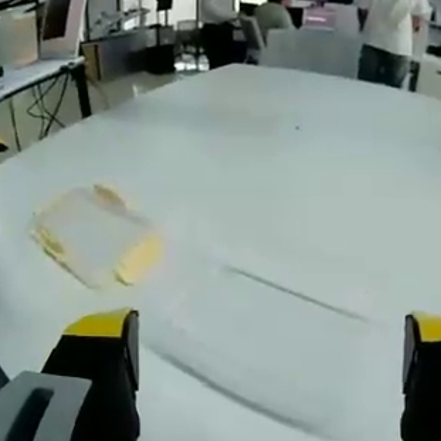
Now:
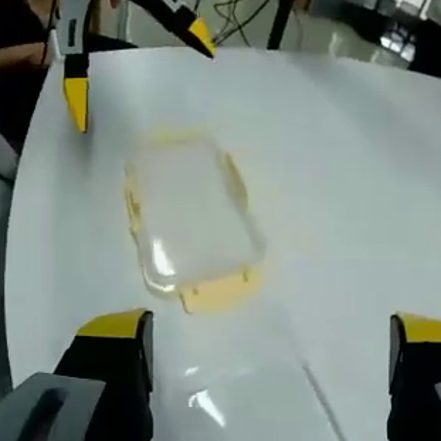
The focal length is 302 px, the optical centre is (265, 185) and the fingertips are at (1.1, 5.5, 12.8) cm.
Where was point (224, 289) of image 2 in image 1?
[141, 256]
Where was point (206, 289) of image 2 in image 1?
[130, 261]
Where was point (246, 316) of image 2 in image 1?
[167, 263]
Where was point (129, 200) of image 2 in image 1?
[50, 249]
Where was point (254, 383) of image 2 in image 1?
[202, 296]
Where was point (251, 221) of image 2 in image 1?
[135, 215]
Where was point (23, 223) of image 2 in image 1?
out of view
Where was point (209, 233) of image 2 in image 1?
[111, 235]
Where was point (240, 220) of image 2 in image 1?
[127, 218]
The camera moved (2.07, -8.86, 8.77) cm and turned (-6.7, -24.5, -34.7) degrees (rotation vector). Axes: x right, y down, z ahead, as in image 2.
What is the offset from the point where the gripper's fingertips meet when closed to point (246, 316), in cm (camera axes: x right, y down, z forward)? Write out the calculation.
Match in image 1: (167, 263)
Lens distortion: too large to triangulate
Depth ≈ 21.5 cm
Right of the camera ≈ -1.5 cm
Down from the camera ≈ 10.1 cm
Offset = (right, down, depth) - fingertips = (-1.5, 10.1, 21.5) - (1.1, 5.5, 12.8) = (-2.6, 4.6, 8.7) cm
If I closed now, would that point be between the fingertips? no
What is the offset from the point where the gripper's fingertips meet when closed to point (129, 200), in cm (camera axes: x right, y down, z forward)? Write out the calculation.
Match in image 1: (50, 249)
Lens distortion: too large to triangulate
Depth ≈ 25.2 cm
Right of the camera ≈ -12.2 cm
Down from the camera ≈ 1.4 cm
Offset = (right, down, depth) - fingertips = (-12.2, 1.4, 25.2) - (1.1, 5.5, 12.8) = (-13.3, -4.1, 12.4) cm
If I closed now, would that point be between the fingertips? no
